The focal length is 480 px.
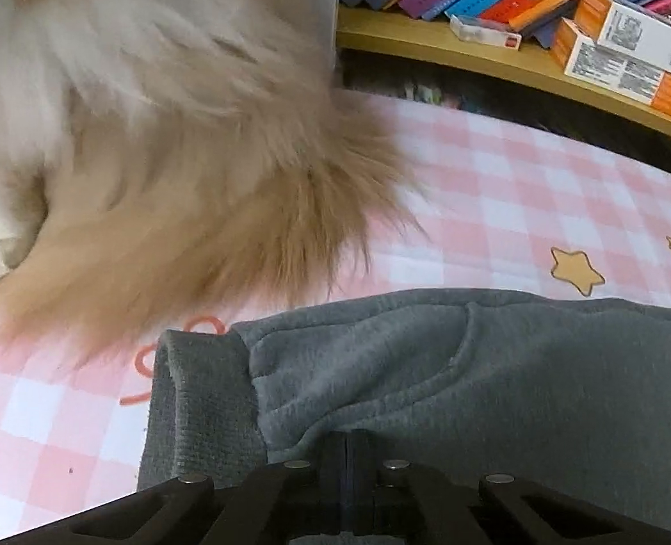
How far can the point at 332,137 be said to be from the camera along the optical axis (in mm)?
260

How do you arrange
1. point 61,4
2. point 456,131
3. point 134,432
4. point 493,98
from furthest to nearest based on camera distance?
point 493,98 → point 456,131 → point 134,432 → point 61,4

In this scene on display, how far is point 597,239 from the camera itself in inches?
10.36

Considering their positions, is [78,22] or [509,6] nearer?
[78,22]

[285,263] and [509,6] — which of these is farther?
[509,6]

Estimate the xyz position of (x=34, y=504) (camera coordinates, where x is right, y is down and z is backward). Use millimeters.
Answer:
(-115, 84, -138)

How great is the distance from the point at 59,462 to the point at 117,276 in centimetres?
8.2

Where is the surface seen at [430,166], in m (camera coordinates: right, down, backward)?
(0.059, -0.067, -0.290)

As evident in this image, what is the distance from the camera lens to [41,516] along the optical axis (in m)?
0.14

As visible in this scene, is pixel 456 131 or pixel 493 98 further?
pixel 493 98

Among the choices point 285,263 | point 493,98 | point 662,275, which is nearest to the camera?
point 285,263

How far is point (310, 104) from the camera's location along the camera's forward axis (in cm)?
24.2

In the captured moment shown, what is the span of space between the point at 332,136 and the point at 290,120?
34 mm

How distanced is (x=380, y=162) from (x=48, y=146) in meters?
0.18

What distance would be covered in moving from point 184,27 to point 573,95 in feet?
1.02

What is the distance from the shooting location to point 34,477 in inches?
5.72

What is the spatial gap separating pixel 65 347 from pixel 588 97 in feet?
1.32

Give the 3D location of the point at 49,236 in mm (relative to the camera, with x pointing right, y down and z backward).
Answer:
(-137, -21, -201)

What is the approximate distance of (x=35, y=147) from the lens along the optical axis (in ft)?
0.56

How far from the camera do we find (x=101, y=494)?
14.6 centimetres

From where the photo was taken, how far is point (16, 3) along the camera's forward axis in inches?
4.69

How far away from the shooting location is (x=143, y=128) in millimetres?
185

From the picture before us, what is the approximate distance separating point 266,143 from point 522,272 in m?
0.14
